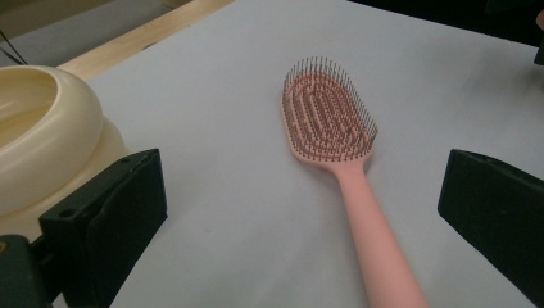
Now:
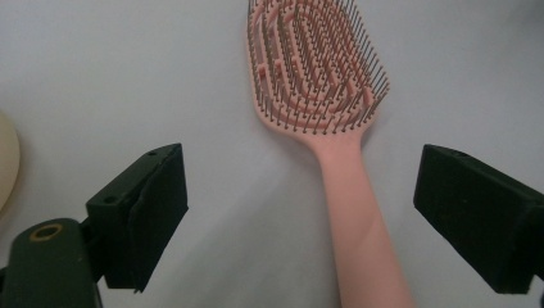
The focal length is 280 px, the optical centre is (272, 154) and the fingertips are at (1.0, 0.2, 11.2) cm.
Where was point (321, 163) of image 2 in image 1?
[339, 179]
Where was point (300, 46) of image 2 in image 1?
[319, 111]
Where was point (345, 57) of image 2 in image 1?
[348, 116]
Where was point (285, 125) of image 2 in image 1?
[313, 157]
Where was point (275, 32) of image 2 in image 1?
[301, 103]
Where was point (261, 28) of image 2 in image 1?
[291, 101]
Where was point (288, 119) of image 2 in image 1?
[314, 154]
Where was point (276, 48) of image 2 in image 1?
[302, 112]
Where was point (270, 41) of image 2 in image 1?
[298, 108]
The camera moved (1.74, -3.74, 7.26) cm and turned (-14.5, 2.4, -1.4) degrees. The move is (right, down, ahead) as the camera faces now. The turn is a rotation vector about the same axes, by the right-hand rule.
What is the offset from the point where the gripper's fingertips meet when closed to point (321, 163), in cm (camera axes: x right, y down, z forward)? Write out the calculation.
In image 1: (339, 179)
Lens distortion: small
With the camera's turn undone = (339, 179) rotated by (14.5, -2.4, 1.4) degrees = (327, 109)
Disparity in y = 109 - 163 = -54 px
Pixels from centre = 109 - 154 = -45 px
Depth = (focal length · move down - pixels from centre · move ahead) / disparity = (280 · (-3.74) - (-45) · 7.26) / (-54) = (-1047.2 - (-326.7)) / (-54) = -720.5 / (-54) = 13.3 cm
Right of the camera = (x - centre x) · depth / focal length = (321 - 272) · 13.3 / 280 = 2.3 cm
Down from the camera = (y - centre y) · depth / focal length = (163 - 154) · 13.3 / 280 = 0.4 cm
From the fingertips = (right, down, depth) - fingertips = (2.3, 0.4, 13.3) - (1.0, 0.2, 11.2) = (1.3, 0.2, 2.1) cm
Would the fingertips close on that exact spot? no
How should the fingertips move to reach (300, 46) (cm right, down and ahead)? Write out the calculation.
In image 1: (319, 111)
Lens distortion: small
With the camera's turn undone = (319, 111) rotated by (14.5, -2.4, 1.4) degrees = (312, 36)
Disparity in x = 312 - 300 = 12 px
Pixels from centre = 312 - 272 = 40 px
Depth = (focal length · move right - pixels from centre · move ahead) / disparity = (280 · 1.74 - 40 · 7.26) / 12 = (487.2 - 290.4) / 12 = 196.8 / 12 = 16.4 cm
Right of the camera = (x - centre x) · depth / focal length = (300 - 272) · 16.4 / 280 = 1.6 cm
Down from the camera = (y - centre y) · depth / focal length = (46 - 154) · 16.4 / 280 = -6.3 cm
From the fingertips = (right, down, depth) - fingertips = (1.6, -6.3, 16.4) - (1.0, 0.2, 11.2) = (0.6, -6.5, 5.2) cm
Would the fingertips close on that exact spot? no
